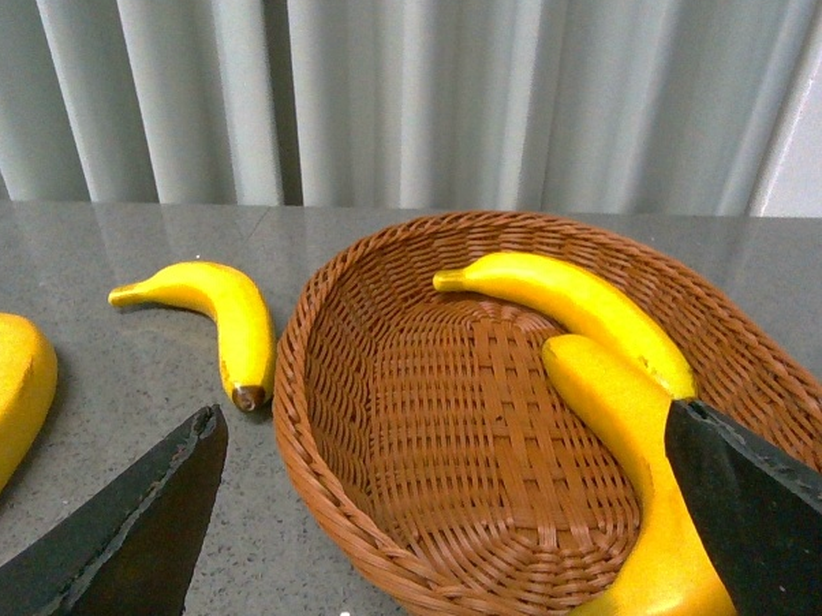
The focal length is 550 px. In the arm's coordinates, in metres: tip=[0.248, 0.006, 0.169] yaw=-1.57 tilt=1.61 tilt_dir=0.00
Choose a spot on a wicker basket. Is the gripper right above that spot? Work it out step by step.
Wicker basket: pixel (434, 452)
Spot straight below the gripper: below the picture
Error right in the picture ≈ 0.014 m
Error up in the picture ≈ 0.137 m
Picture right, in the arm's axes = (cos(yaw), sin(yaw)) = (cos(-1.57), sin(-1.57)) = (0.001, -1.000)
Picture up, in the arm's axes = (-sin(yaw), cos(yaw)) = (1.000, 0.001)
Move = error right · picture right + error up · picture up = 0.014 · (0.001, -1.000) + 0.137 · (1.000, 0.001) = (0.137, -0.014) m
Goal = tip + move = (0.248, 0.006) + (0.137, -0.014) = (0.385, -0.008) m
Distance to move = √(0.137² + (-0.014)²) = 0.138 m
Lined up (within 0.02 m)? 0.138 ≥ 0.02, so no
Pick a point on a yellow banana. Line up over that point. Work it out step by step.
Yellow banana: pixel (546, 284)
Spot straight below the gripper: below the picture
Error right in the picture ≈ 0.103 m
Error up in the picture ≈ 0.266 m
Picture right, in the arm's axes = (cos(yaw), sin(yaw)) = (cos(-1.57), sin(-1.57)) = (0.001, -1.000)
Picture up, in the arm's axes = (-sin(yaw), cos(yaw)) = (1.000, 0.001)
Move = error right · picture right + error up · picture up = 0.103 · (0.001, -1.000) + 0.266 · (1.000, 0.001) = (0.266, -0.103) m
Goal = tip + move = (0.248, 0.006) + (0.266, -0.103) = (0.514, -0.097) m
Distance to move = √(0.266² + (-0.103)²) = 0.285 m
Lined up before the move (within 0.02 m)? 0.285 ≥ 0.02, so no
